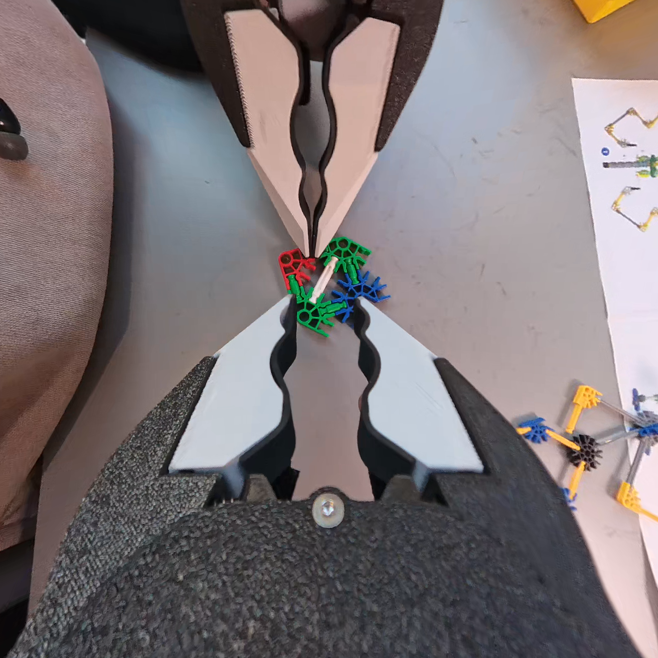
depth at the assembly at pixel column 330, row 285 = 0.18 metres
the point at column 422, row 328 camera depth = 0.19 metres
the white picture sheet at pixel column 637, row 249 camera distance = 0.21 metres
